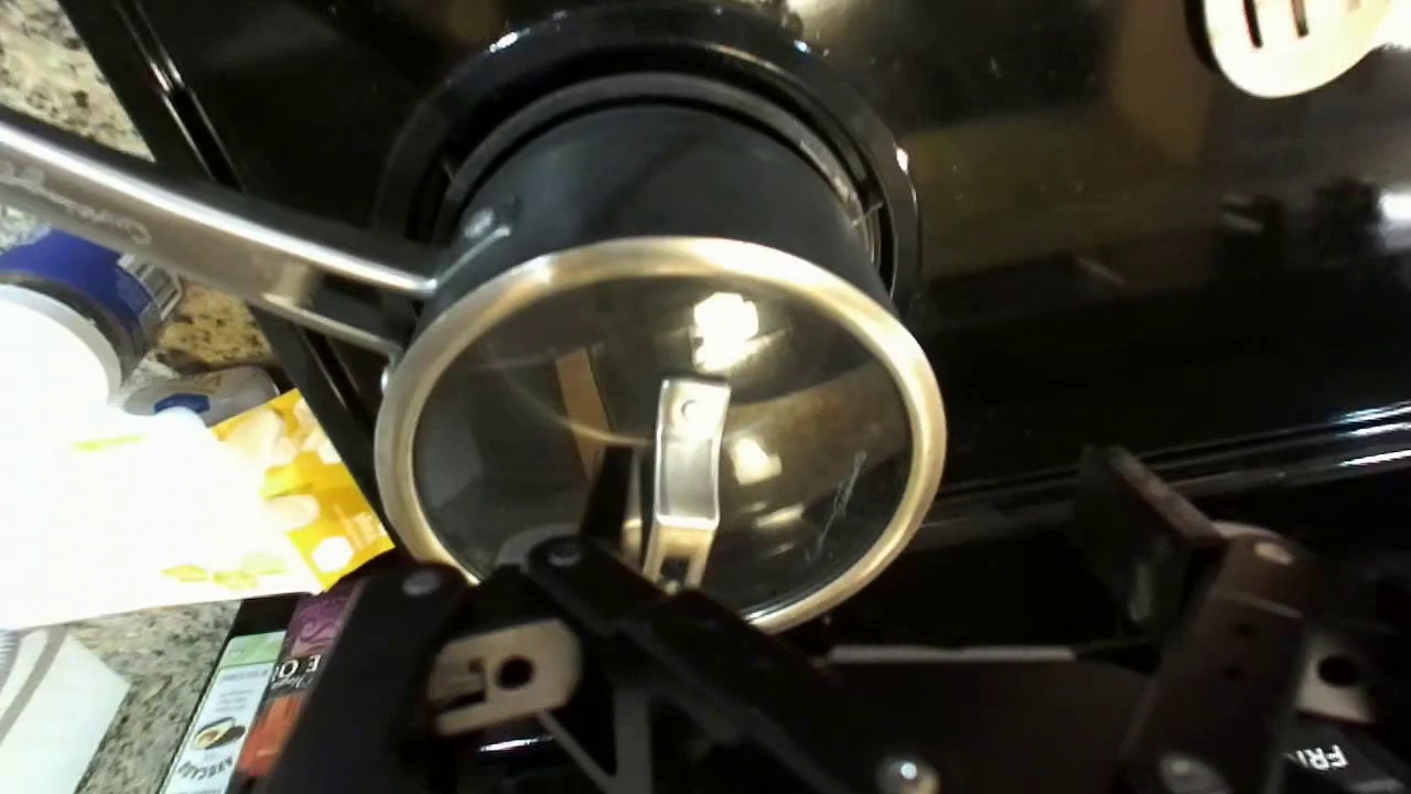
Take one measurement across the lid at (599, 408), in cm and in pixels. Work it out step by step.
True size: about 16.8 cm
Opposite edges: (396, 375), (940, 464)
Size in pixels = sqrt((940 - 396)^2 + (464 - 375)^2) = 551 px
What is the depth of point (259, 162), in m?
0.307
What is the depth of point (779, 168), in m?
0.272
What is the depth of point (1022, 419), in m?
0.428
